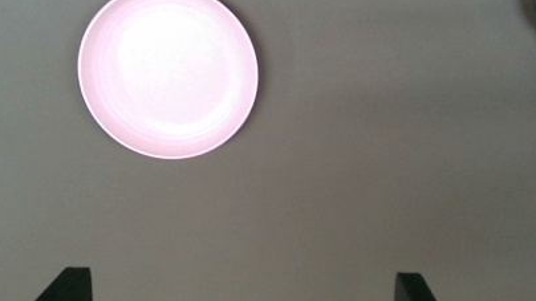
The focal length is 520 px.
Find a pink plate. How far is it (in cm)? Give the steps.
Pixel: (167, 61)
Edges: (78, 71), (256, 71)
Span in the image = 256 − 78 = 178 px
Physical span ≈ 19.6 cm
Depth = focal length × physical span / span in the image = 520 × 19.6 / 178 = 57.3 cm
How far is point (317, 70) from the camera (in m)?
0.597
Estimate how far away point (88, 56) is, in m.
0.565
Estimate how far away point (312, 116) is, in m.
0.612
